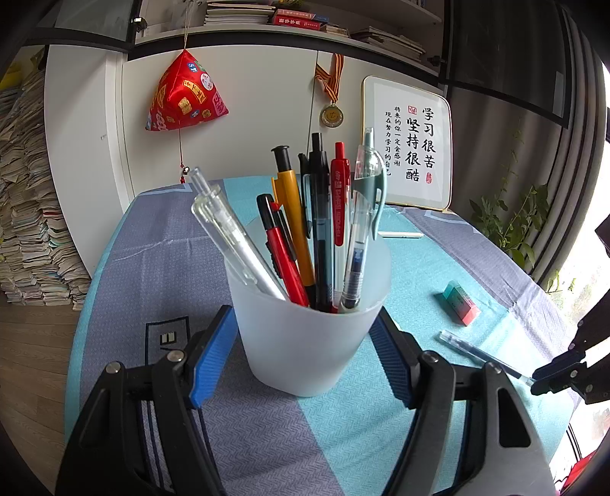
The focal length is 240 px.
How far away from the viewer does pixel column 468, row 358 sit? Answer: 152 mm.
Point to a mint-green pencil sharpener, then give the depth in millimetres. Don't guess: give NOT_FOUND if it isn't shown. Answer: NOT_FOUND
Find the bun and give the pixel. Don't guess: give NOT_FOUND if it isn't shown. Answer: NOT_FOUND
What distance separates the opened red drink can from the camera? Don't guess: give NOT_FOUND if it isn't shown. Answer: NOT_FOUND
Locate the frosted pen cup with one point. Don't guess: give NOT_FOUND if it isn't shown. Answer: column 311, row 324
